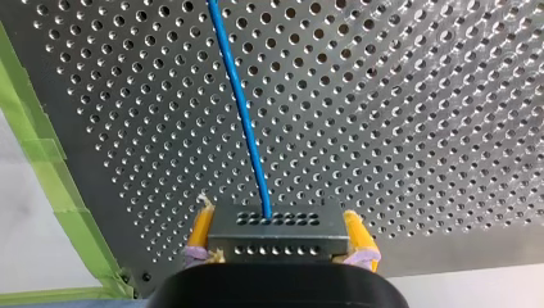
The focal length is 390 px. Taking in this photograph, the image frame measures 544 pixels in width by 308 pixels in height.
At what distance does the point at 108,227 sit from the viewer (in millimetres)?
448

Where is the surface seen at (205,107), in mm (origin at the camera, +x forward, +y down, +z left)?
(359, -54, 63)

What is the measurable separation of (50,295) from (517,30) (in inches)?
24.47

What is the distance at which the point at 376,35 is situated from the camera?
0.316m

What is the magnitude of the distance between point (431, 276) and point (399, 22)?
304 mm

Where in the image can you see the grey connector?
[277,232]

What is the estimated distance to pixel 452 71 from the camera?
329 mm

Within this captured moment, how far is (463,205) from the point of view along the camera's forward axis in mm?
406

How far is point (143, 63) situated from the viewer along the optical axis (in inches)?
13.36

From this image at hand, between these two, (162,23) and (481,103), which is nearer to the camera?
(162,23)

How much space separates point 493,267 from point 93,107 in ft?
1.529

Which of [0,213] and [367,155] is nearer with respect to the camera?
[367,155]

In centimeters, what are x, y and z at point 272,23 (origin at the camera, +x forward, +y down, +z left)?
(31.6, -11.5, 0.1)

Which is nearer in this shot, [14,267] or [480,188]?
[480,188]

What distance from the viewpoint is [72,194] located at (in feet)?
1.392

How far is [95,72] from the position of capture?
1.147ft

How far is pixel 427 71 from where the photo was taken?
1.083 feet

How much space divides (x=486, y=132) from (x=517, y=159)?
0.049 m
